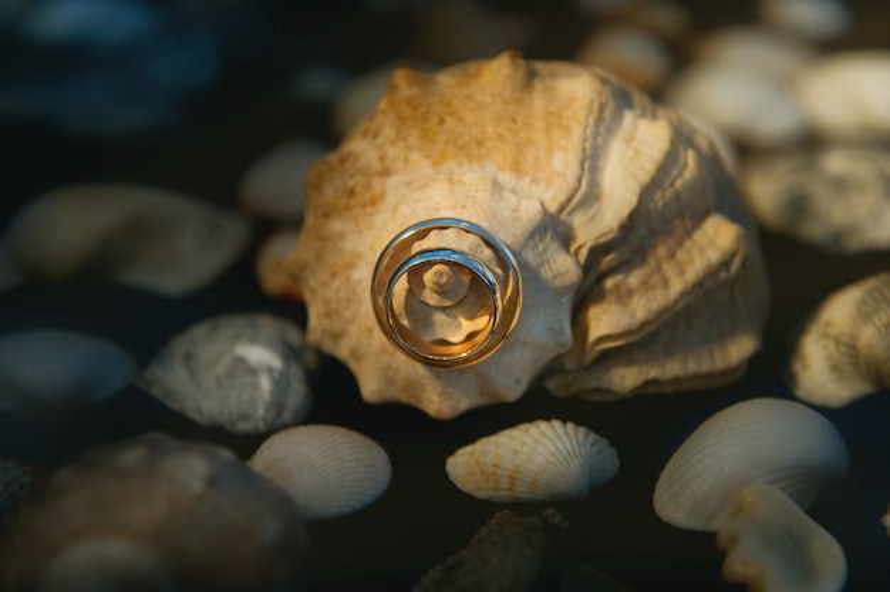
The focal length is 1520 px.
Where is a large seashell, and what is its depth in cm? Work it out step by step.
Position in the image: (523, 241)
Edges: (302, 232), (758, 249)
Span in pixels = sqrt((758 - 302)^2 + (249 - 232)^2) = 456 px
Actual span ≈ 6.5 cm
Depth = focal length * actual span / span in pixels = 1520 * 6.5 / 456 = 21.7 cm
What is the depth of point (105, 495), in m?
0.187
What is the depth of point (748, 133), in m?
0.266
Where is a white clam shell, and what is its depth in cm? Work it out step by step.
Position in the image: (748, 460)
Edges: (653, 495), (836, 430)
Span in pixels = sqrt((836 - 653)^2 + (495 - 430)^2) = 194 px
Actual span ≈ 2.7 cm
Depth = focal length * actual span / span in pixels = 1520 * 2.7 / 194 = 21.2 cm
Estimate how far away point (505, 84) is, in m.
0.219
